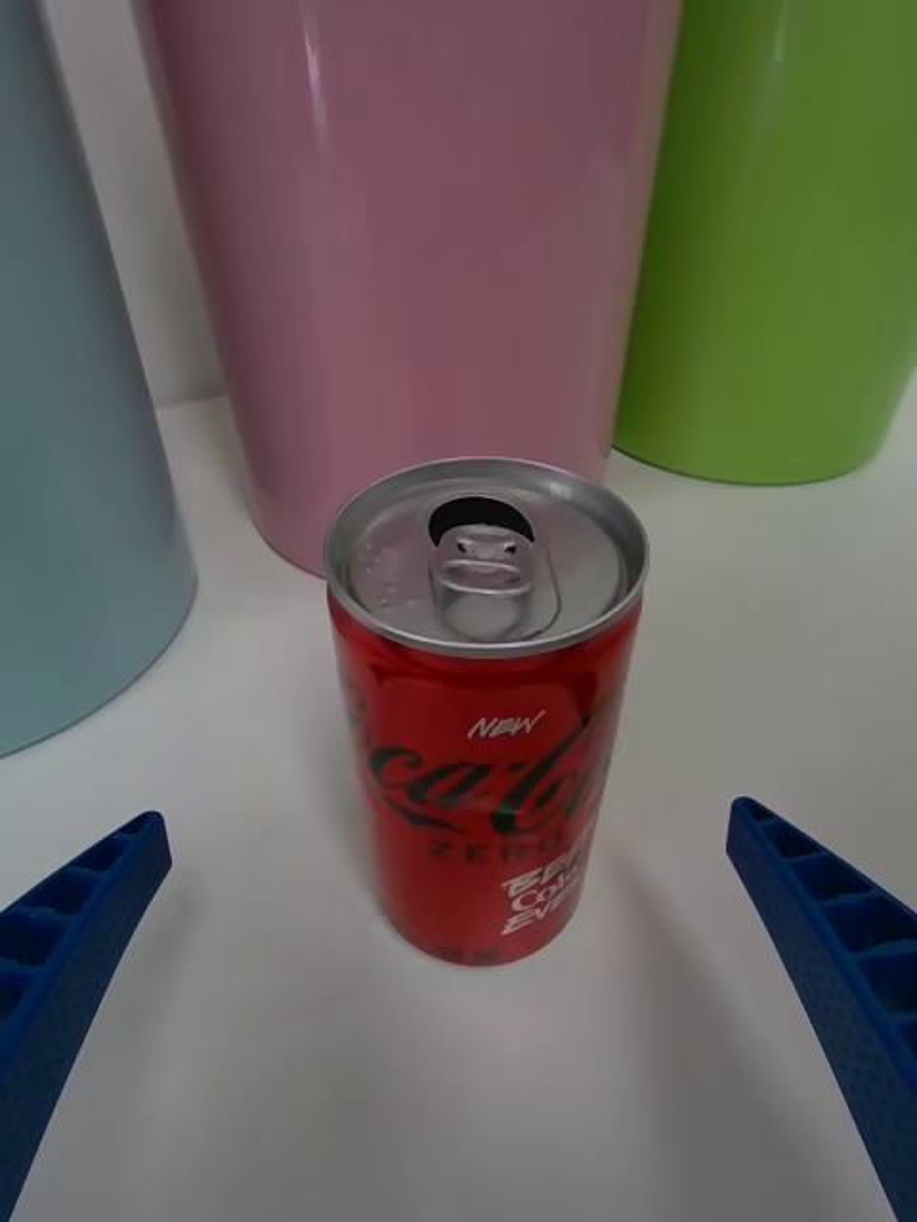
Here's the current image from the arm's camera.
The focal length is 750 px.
Planning a pinch grasp on the red Coca-Cola Zero can: how wide is it?
=> Approx. 4.7 centimetres
If I'm looking through this camera, how far away is the pink bin at (400, 247)?
=> Approx. 19.1 centimetres
Would you say the green bin at (784, 228) or the blue bin at (67, 403) is farther from the camera?
=> The green bin
